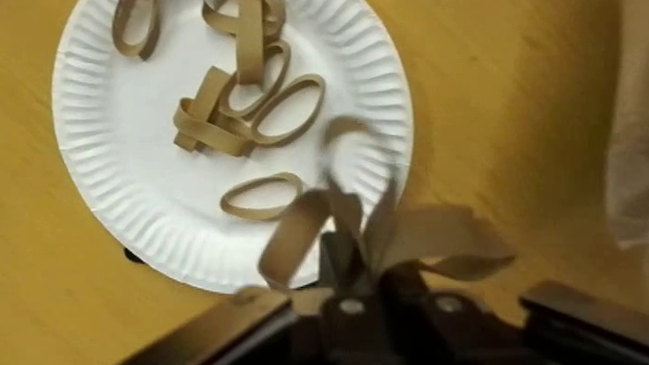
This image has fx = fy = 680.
Q1. I want the depth gap: how far behind point (194, 56) is point (145, 339)? Tell me briefly.
A1. 9.2 centimeters more distance.

Q2. Give me the range from the camera to point (379, 20). Tell me briefly.
A2. Somewhere near 36.9 centimeters.

Q3. Point (194, 56) from point (279, 148), distance? Tell me briefly.
A3. Close to 7.5 centimeters.

